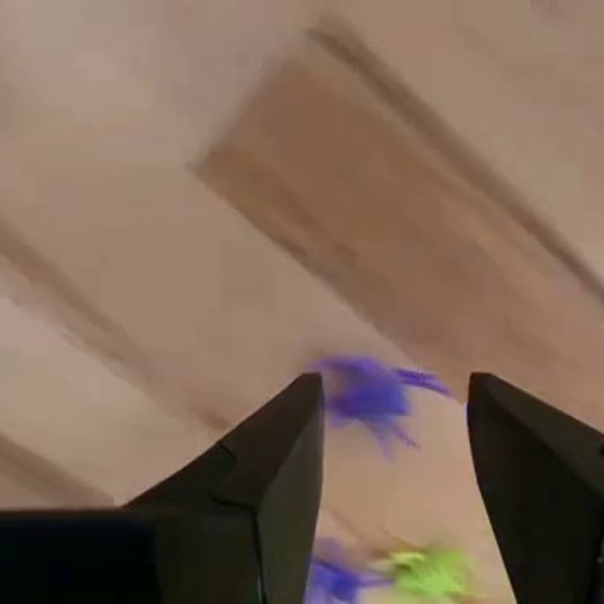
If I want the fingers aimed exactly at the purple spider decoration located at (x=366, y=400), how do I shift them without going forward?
Adjust 7mm to the left and 14mm down.

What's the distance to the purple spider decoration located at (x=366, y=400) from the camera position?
It's roughly 133mm from the lens.

